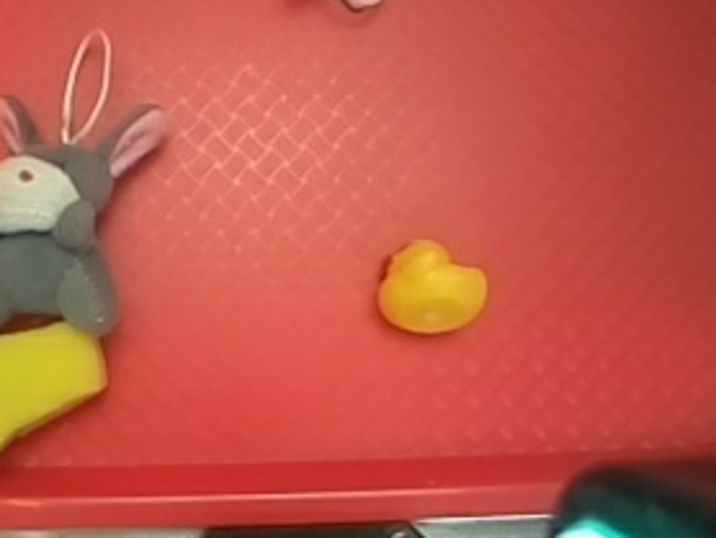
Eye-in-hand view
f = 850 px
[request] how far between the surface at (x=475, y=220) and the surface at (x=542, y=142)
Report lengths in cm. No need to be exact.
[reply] 4 cm
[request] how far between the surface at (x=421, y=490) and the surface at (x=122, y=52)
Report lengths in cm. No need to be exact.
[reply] 18 cm
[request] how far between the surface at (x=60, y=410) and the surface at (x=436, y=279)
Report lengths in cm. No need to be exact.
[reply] 13 cm
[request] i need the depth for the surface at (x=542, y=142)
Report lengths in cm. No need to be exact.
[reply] 31 cm
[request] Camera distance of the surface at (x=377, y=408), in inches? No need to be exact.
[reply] 12 in
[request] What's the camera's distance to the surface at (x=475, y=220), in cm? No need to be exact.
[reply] 31 cm
